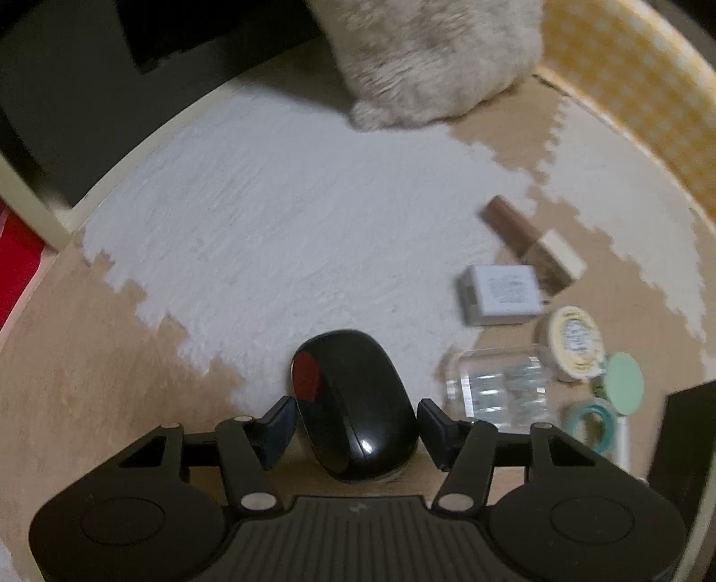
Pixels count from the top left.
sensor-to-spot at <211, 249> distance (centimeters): 21
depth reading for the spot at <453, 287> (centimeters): 21
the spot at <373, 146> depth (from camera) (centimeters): 25
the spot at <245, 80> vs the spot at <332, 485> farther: spot at <245, 80>
